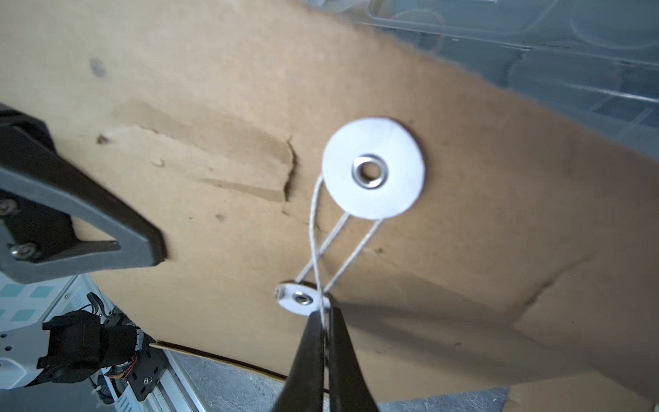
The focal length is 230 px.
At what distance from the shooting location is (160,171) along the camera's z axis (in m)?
0.077

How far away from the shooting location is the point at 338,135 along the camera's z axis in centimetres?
5.4

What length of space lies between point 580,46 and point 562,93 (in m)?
0.032

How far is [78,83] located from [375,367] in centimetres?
16.3

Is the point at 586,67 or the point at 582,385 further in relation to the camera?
the point at 582,385

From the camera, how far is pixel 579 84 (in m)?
0.175

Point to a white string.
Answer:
(314,251)

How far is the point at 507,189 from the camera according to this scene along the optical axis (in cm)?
5.5

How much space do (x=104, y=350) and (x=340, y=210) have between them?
54.6 centimetres

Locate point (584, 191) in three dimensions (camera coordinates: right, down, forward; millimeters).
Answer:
(58, -2, 51)

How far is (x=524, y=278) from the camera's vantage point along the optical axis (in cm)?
6.7

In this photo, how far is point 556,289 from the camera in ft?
0.219

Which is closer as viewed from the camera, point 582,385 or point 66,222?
point 66,222

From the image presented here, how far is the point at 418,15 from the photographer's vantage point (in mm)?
251

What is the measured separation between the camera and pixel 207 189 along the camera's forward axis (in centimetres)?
7.5

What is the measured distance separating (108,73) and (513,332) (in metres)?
0.147

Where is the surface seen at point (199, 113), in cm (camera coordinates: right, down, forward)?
(-3.3, -2.1, 6.1)

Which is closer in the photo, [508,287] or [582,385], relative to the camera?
[508,287]
